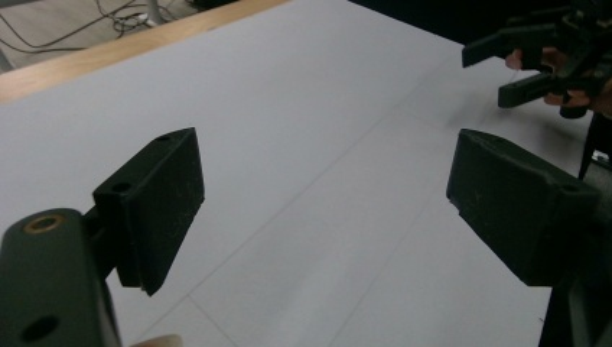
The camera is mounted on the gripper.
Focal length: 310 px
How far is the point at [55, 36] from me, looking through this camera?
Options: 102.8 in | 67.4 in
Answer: 67.4 in
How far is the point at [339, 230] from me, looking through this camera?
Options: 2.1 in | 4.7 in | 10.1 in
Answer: 10.1 in
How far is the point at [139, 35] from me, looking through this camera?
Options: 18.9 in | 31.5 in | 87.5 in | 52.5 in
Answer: 18.9 in
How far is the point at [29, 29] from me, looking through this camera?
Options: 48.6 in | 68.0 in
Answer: 68.0 in
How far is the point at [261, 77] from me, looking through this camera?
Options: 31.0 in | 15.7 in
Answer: 15.7 in
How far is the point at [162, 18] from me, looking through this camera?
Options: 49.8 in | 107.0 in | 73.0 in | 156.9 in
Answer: 73.0 in
